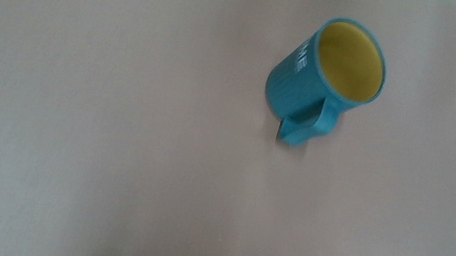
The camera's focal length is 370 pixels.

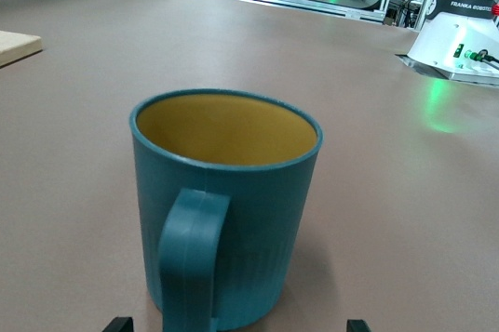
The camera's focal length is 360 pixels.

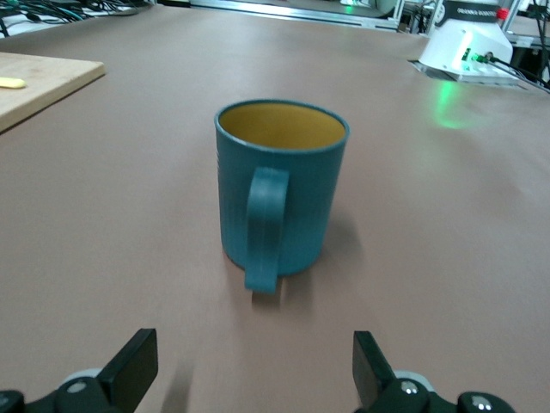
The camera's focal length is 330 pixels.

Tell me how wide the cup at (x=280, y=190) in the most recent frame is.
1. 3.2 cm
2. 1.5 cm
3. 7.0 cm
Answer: 3
